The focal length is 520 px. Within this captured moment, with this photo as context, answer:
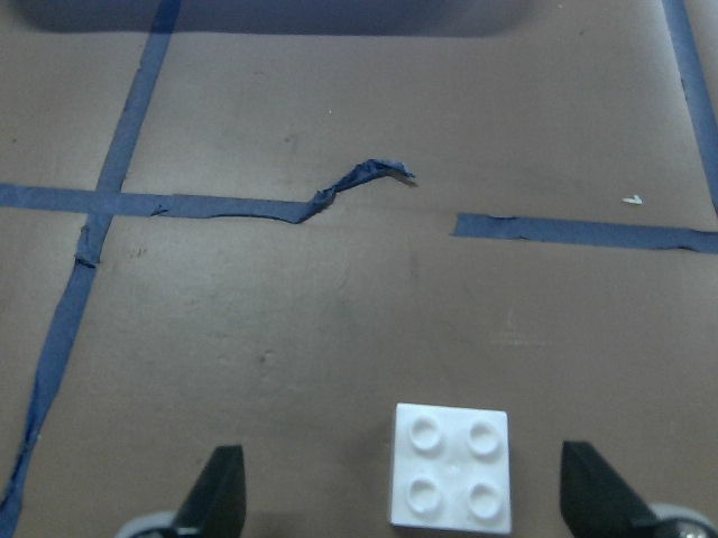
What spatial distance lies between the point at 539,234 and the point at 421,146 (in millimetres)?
59

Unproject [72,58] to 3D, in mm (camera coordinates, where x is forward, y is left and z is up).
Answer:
(234, 130, 95)

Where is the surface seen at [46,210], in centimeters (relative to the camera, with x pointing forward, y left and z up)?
(20.1, 12.2, 2.3)

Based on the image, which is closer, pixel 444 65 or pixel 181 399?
pixel 181 399

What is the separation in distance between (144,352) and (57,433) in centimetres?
3.5

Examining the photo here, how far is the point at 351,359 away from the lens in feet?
0.580

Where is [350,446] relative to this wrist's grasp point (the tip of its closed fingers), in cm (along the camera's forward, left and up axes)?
(0.5, 1.5, 0.1)

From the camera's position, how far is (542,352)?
0.582 ft

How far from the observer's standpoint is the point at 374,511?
0.157 metres

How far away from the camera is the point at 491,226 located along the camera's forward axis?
0.198m

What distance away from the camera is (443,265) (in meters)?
0.191

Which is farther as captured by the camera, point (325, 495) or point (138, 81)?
point (138, 81)

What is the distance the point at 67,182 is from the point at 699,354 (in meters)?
0.242

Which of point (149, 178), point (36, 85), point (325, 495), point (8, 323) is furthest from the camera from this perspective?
point (36, 85)

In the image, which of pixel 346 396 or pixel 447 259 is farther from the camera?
pixel 447 259

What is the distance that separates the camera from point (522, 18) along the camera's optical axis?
0.245 meters

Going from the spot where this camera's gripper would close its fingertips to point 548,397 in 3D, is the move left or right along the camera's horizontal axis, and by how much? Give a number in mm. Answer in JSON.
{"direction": "right", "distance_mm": 49}

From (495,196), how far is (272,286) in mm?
92

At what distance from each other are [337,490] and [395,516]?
0.026 metres

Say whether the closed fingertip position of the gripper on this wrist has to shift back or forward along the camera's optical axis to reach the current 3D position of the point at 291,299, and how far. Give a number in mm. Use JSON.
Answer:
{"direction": "forward", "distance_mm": 26}

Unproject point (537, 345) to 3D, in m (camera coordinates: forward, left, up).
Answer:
(0.178, -0.060, -0.026)

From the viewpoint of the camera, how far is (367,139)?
215 mm

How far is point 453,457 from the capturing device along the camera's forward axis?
5.70 inches

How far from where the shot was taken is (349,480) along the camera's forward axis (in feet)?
0.528

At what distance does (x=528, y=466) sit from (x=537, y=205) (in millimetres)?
96

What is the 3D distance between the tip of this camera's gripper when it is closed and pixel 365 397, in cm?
2.2

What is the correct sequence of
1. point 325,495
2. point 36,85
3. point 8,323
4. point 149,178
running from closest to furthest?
point 325,495
point 8,323
point 149,178
point 36,85
